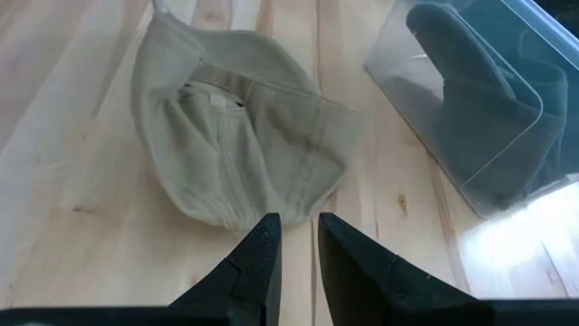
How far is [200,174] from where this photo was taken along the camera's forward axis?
23.2 centimetres

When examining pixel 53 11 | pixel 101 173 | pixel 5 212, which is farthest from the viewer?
pixel 53 11

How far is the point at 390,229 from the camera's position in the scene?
0.29m

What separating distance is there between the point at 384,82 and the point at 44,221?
1.103ft

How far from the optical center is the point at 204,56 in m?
0.29

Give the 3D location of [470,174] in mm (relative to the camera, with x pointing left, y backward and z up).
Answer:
(-163, -325, -11)

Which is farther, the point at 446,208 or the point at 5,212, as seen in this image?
the point at 446,208

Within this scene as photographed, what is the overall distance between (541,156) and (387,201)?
11.6 centimetres

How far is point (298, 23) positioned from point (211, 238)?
0.29 meters

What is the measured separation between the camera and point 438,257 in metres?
0.29

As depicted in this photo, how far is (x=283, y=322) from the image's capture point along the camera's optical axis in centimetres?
22.3

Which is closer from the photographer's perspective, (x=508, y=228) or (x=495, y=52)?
(x=495, y=52)

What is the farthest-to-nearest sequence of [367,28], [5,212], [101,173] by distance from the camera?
[367,28] → [101,173] → [5,212]

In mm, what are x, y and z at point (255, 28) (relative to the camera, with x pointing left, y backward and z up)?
(38, -390, 147)

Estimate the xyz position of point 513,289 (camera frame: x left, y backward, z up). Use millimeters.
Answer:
(-183, -294, -104)

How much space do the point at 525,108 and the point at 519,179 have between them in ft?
0.19

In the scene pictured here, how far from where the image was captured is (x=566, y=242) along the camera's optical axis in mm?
345

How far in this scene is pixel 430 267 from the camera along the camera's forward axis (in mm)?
282

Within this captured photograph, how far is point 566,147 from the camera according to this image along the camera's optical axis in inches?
10.07

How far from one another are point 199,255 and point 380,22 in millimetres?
396

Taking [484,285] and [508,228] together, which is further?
[508,228]

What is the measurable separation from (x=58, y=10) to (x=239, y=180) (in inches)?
9.58

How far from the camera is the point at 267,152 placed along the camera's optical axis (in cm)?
27.4
